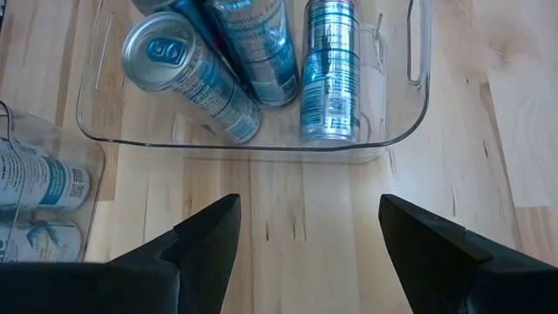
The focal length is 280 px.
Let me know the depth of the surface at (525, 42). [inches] Roughly 10.2in from the viewpoint.
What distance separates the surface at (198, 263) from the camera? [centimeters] Its depth is about 6.8cm.
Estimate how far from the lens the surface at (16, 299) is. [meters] 0.036m.
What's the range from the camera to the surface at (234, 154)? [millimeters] Approximately 300mm.
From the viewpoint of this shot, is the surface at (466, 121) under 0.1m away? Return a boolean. false
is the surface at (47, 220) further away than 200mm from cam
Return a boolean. true
